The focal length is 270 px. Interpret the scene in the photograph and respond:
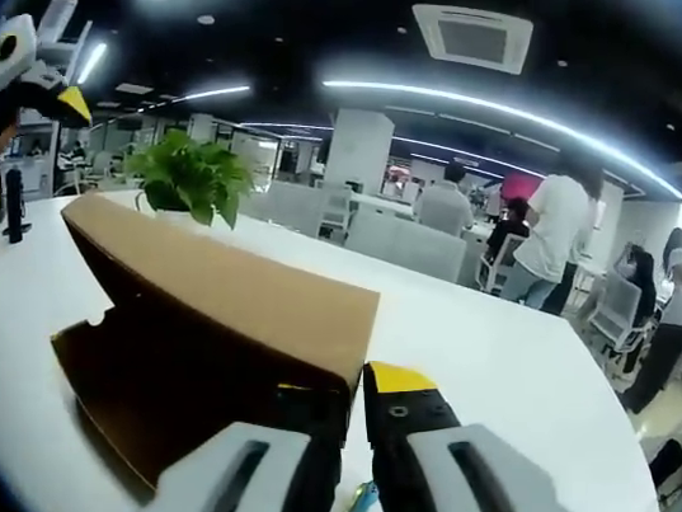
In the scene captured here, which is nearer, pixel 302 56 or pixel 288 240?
pixel 288 240

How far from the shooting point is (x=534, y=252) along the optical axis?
1477 mm

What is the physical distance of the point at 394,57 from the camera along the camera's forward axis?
2.577m

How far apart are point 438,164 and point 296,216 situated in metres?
3.783

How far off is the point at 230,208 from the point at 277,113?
16.304 ft

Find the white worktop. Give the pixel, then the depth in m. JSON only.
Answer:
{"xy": [518, 366], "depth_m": 0.448}

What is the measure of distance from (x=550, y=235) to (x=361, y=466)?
179.0 cm

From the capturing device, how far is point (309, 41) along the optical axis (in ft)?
8.162

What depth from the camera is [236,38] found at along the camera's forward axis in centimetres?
242.5

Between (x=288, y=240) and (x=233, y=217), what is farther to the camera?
(x=288, y=240)

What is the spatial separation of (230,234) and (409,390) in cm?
91.2

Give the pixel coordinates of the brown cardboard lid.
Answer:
[219, 295]

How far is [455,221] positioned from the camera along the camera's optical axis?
250.8 cm

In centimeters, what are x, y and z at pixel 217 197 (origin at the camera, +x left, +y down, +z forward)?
(30.5, -14.2, 60.3)

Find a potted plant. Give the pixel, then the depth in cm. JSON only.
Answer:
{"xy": [187, 175], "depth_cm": 54.2}

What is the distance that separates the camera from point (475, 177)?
14.586 feet

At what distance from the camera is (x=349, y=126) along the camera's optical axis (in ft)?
15.579

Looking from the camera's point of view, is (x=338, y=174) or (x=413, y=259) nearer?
(x=413, y=259)

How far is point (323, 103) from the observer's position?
4.597 metres

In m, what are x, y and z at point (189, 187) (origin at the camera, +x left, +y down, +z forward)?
(0.356, -0.158, 0.544)
